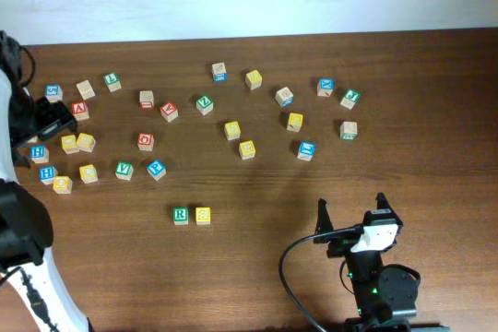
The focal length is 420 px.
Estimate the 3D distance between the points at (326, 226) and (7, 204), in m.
0.494
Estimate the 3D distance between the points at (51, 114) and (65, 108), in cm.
3.7
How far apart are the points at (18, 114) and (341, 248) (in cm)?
57.8
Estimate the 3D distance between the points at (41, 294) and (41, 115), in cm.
30.2
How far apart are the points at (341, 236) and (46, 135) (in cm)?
53.5
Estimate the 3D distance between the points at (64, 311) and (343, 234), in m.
0.460
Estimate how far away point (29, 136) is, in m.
0.720
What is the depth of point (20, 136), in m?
0.723
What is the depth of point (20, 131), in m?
0.710
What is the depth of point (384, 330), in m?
0.649
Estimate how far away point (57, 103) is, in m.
0.784
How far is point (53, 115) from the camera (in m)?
0.736
